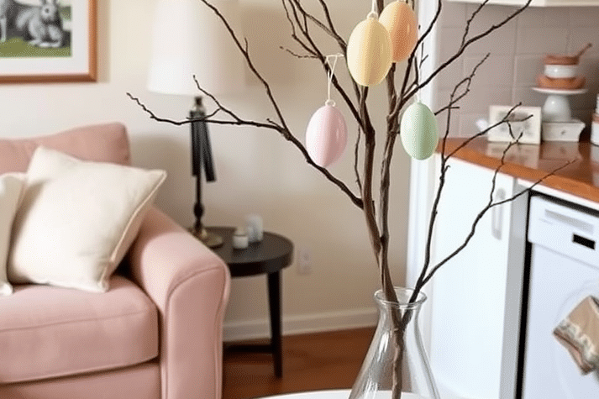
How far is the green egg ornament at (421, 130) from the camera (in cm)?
134.6
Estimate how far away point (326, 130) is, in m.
1.365
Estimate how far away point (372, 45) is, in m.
1.297
